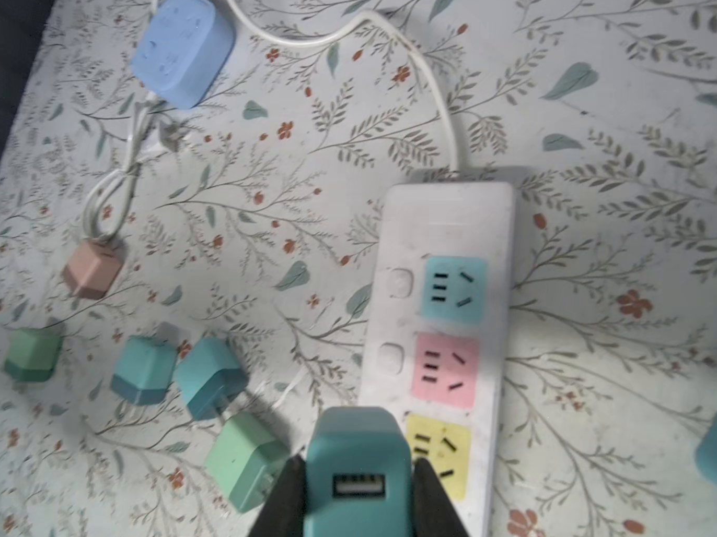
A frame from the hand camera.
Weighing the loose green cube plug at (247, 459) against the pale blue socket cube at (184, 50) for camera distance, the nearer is the loose green cube plug.
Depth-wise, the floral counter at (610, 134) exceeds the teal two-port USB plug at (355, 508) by 129 millimetres.
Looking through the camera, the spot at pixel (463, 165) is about 241 millimetres away.
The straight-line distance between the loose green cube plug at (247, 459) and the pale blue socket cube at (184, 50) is 345 millimetres.
